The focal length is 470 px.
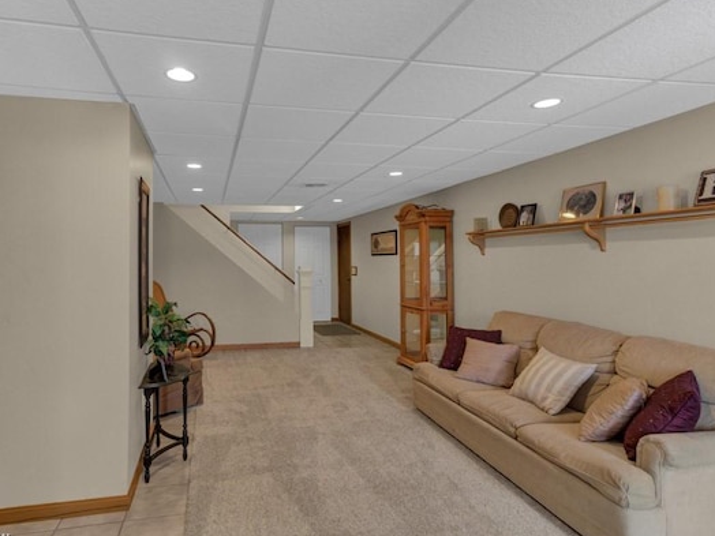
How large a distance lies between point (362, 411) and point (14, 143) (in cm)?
323

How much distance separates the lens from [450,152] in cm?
369

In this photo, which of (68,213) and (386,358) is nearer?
(68,213)

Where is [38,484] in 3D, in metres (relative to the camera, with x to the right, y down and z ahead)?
(-1.71, 1.17, 2.60)

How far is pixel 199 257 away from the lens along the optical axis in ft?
23.6

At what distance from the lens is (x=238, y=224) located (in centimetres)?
970

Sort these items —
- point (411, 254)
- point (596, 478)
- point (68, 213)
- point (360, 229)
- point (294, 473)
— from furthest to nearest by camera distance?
point (360, 229)
point (411, 254)
point (294, 473)
point (68, 213)
point (596, 478)

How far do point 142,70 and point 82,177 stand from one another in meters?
0.87

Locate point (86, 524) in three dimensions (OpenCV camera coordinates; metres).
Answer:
(-1.43, 1.36, 2.55)

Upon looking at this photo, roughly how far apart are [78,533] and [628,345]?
10.8 feet

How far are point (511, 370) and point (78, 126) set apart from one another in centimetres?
335

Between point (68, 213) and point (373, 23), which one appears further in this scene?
point (68, 213)

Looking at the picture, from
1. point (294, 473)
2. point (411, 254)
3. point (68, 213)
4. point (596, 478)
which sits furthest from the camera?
point (411, 254)

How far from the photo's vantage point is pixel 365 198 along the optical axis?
253 inches

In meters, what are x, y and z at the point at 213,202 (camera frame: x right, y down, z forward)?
(-2.03, -0.92, 6.75)

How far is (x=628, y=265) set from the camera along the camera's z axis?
126 inches

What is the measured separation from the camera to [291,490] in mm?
2882

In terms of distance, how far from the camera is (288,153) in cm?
372

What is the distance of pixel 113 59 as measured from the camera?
2.00 meters

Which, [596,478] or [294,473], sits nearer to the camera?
[596,478]

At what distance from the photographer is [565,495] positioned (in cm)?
241

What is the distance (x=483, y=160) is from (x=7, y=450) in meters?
3.76

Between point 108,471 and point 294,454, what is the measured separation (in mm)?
1195
